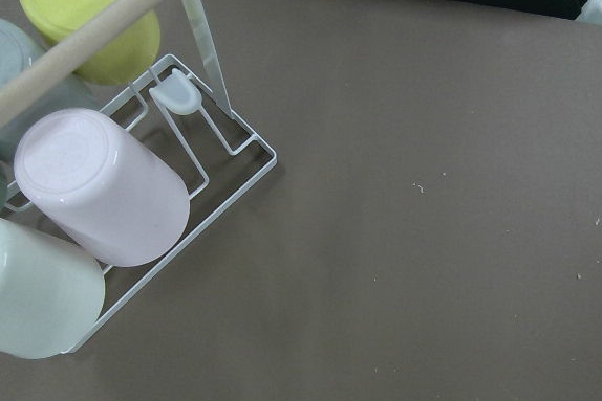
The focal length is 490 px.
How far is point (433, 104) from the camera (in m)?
0.446
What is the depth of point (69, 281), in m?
0.280
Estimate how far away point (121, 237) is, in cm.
27.8
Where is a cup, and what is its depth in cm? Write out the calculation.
Pixel: (112, 195)
Opposite edges: (31, 129), (172, 244)
Size in pixels = √((172 - 31)² + (244 - 129)²) = 182 px
Physical size ≈ 9.9 cm
Depth = focal length · physical size / size in pixels = 490 · 9.9 / 182 = 26.7 cm
